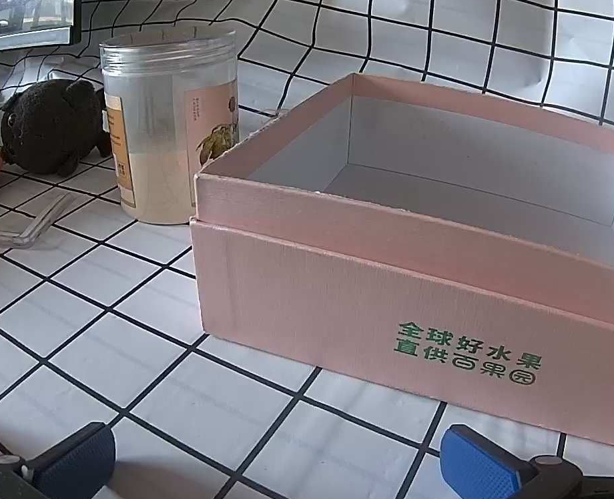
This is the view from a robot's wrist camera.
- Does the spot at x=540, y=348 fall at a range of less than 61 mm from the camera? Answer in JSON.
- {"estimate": false}
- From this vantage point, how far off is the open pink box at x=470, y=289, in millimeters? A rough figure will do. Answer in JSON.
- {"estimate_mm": 142}
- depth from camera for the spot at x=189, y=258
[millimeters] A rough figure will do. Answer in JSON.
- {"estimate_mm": 241}
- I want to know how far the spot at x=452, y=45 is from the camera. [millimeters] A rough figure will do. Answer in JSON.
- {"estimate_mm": 338}
